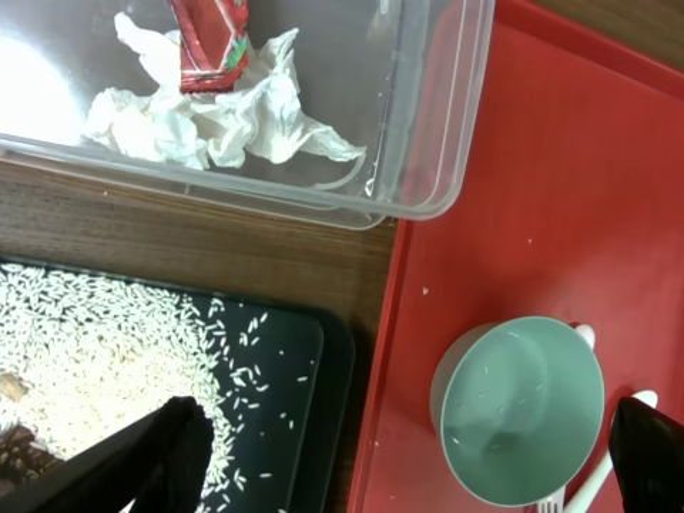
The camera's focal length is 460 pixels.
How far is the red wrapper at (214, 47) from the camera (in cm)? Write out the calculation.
Physical span ~ 3.0 cm
Edges: (181, 47), (247, 47)
Span in pixels = 247 - 181 = 66 px
Distance = focal length * physical span / span in pixels = 460 * 3.0 / 66 = 20.9 cm
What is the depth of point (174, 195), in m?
0.255
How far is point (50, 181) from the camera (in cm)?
23.5
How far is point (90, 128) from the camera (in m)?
0.215
